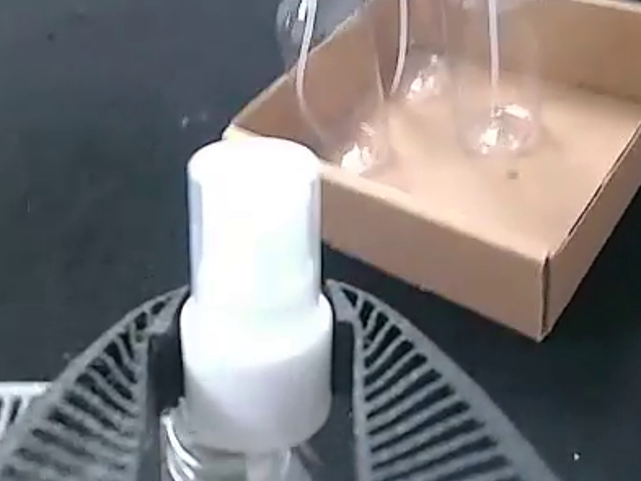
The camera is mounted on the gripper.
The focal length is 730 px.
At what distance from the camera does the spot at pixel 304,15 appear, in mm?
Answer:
297 millimeters
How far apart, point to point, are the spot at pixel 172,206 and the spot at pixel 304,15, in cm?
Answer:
11.9 centimeters
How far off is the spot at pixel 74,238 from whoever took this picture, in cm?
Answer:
35.9 centimeters
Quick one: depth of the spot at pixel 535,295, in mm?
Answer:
249 millimeters
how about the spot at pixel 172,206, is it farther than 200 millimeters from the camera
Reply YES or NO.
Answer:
YES
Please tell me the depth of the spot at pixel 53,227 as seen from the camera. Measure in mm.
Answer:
368 millimeters
